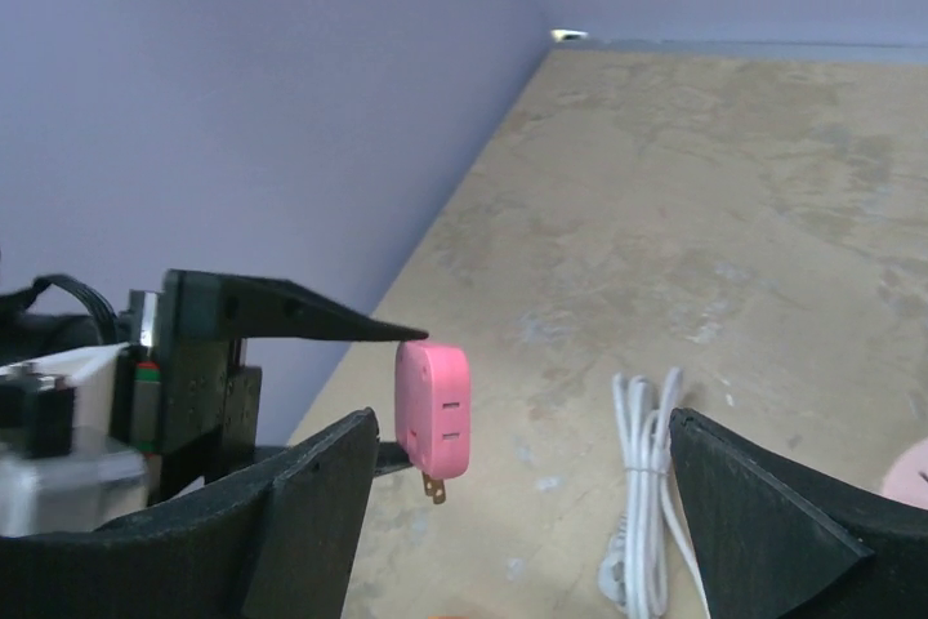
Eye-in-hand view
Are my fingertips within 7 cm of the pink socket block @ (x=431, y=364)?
No.
